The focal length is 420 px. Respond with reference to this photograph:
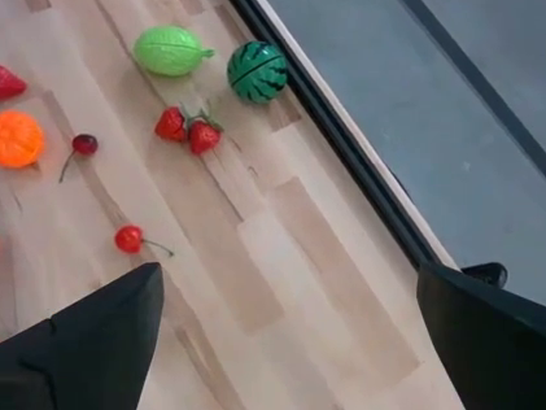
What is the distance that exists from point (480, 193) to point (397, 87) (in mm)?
503

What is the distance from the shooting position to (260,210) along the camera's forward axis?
1.412ft

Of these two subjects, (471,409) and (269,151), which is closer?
(471,409)

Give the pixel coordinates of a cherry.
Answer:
(130, 240)

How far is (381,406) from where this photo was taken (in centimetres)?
39.3

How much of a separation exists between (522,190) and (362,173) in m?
1.423

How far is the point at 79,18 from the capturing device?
1.519 ft

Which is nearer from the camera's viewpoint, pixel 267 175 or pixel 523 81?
pixel 267 175

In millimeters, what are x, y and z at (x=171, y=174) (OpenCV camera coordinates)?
(-102, -31, 425)

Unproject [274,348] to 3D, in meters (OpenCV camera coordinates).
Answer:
(0.001, 0.133, 0.392)

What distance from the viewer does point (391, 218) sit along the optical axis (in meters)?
0.440

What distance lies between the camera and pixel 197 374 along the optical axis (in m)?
0.373

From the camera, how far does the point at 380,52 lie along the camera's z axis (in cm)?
168.0

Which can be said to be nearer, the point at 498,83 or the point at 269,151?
the point at 269,151

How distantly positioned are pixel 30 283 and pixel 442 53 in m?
1.780

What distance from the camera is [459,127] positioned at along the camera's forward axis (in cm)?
163.5

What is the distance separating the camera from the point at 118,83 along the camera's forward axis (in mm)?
447

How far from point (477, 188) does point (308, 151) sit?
1309mm
